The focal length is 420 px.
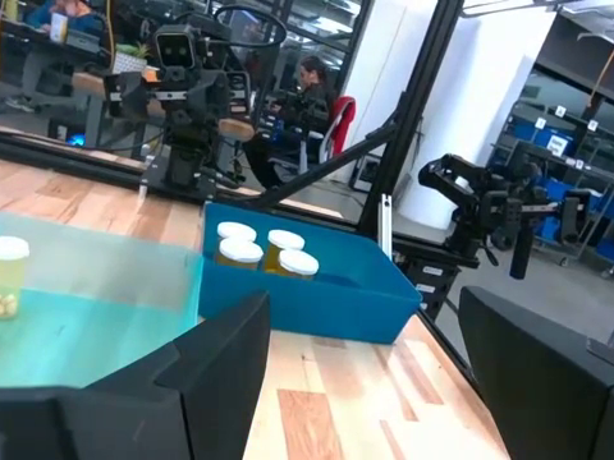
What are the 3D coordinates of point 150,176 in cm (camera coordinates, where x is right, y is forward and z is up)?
(-27.1, 72.9, 9.2)

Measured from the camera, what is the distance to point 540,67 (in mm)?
3622

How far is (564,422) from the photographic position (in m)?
0.063

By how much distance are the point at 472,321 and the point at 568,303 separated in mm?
3207

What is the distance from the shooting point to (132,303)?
1.349 feet

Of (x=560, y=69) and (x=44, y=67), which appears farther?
(x=560, y=69)

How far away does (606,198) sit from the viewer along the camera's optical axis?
3749 mm

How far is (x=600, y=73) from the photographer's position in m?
3.598

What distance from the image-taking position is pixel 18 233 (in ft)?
1.214

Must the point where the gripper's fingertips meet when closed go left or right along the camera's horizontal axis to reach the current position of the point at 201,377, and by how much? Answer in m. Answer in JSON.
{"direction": "left", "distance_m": 0.031}

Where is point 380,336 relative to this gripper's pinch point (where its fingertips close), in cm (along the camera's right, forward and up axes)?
(7.2, 37.3, -10.5)

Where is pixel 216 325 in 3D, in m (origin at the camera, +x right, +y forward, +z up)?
(-0.018, 0.083, -0.019)

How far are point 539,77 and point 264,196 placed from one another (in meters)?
3.831

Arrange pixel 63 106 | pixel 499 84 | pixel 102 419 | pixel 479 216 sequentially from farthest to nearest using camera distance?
pixel 499 84
pixel 63 106
pixel 479 216
pixel 102 419

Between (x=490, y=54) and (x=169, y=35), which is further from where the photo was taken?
(x=490, y=54)

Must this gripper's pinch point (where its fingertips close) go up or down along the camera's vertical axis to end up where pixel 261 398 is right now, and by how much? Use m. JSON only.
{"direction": "down", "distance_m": 0.119}

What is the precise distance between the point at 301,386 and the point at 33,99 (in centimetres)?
367.9

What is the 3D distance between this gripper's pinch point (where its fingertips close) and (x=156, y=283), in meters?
0.345

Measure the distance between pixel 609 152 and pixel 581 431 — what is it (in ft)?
15.160

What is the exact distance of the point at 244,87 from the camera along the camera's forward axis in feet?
1.834

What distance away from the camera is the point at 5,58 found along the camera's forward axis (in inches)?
122.74

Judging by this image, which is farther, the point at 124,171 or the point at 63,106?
the point at 63,106

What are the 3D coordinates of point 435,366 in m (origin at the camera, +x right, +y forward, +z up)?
(0.149, 0.472, -0.158)

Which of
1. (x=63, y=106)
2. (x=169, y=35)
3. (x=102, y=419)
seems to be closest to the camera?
(x=102, y=419)

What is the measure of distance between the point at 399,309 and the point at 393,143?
0.410 meters

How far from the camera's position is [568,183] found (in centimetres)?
375.7

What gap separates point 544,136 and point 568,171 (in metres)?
0.429
